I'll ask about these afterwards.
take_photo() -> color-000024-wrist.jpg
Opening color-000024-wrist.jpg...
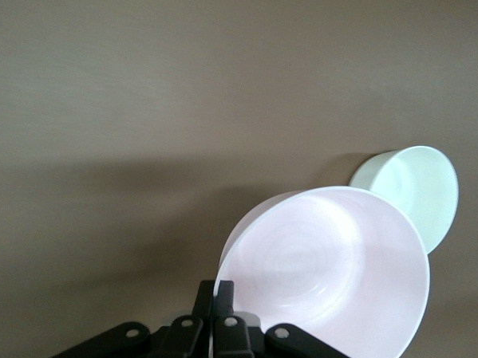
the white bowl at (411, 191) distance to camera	0.335 m
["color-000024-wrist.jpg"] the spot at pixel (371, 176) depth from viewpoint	0.297 m
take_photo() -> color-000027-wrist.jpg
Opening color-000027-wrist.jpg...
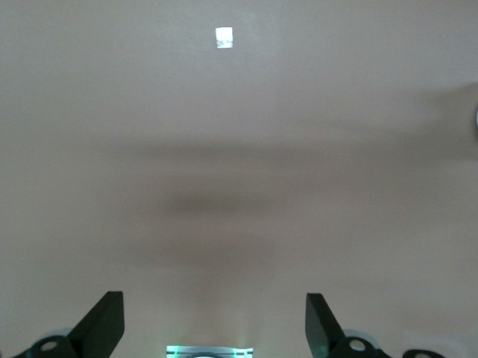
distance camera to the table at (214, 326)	0.689 m
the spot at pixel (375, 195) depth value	0.601 m
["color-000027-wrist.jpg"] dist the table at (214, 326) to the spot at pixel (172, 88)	0.516 m
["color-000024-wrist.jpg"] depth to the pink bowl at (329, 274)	0.201 m
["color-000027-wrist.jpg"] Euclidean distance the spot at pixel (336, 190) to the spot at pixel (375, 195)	0.080 m
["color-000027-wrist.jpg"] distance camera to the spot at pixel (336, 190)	0.594 m
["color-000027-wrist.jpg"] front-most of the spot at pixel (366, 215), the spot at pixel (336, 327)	The spot at pixel (336, 327)
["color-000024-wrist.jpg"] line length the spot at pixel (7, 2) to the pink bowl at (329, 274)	0.282 m
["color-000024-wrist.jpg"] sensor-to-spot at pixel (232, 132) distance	0.274 m
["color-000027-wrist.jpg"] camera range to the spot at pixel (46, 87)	0.510 m
